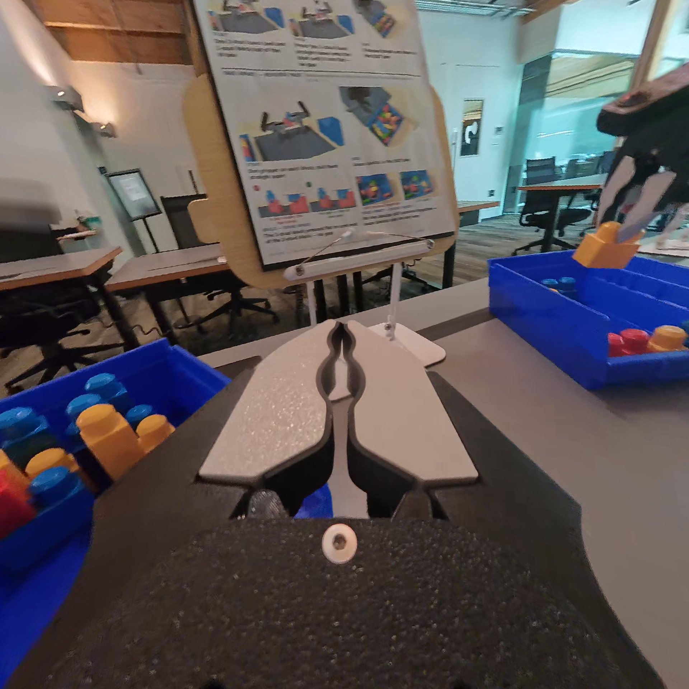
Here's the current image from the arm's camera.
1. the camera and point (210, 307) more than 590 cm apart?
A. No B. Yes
A
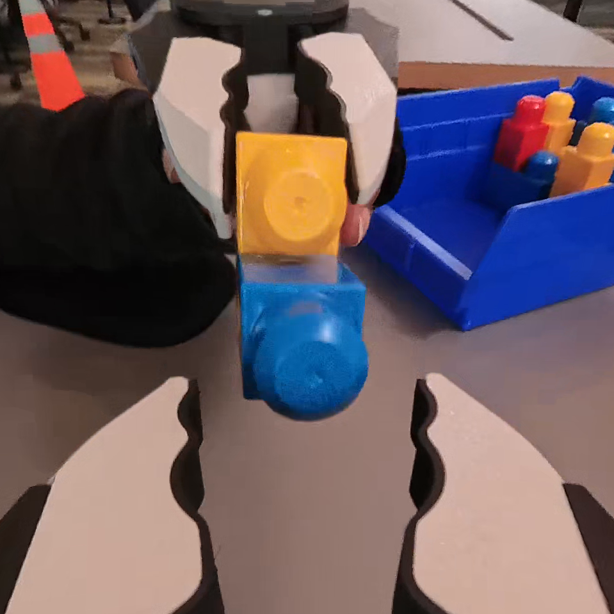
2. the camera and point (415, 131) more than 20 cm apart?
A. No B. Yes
B
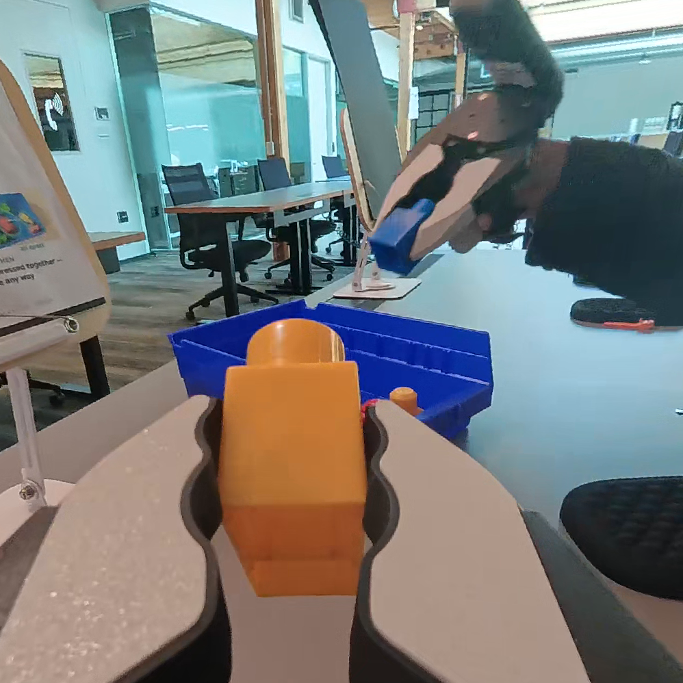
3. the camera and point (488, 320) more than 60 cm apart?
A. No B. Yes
B
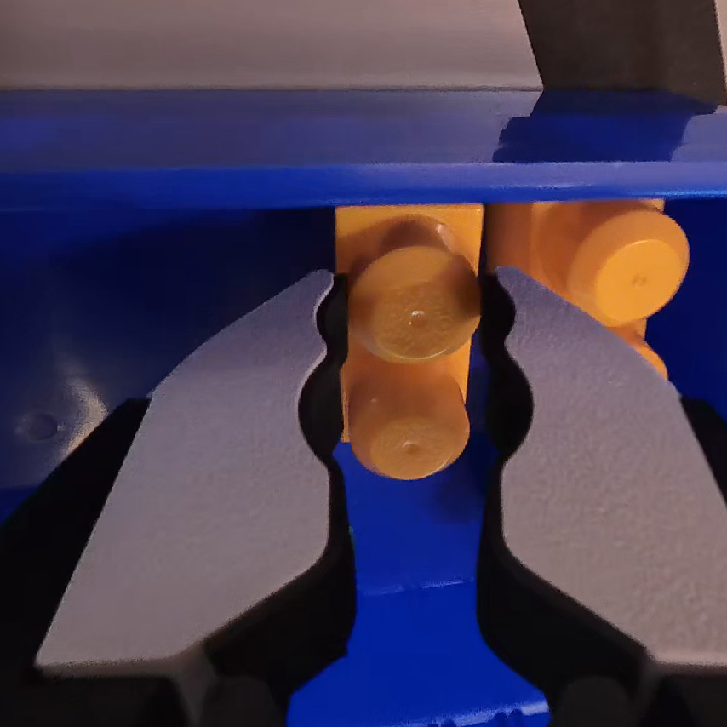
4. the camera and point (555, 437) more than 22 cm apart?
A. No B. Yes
A
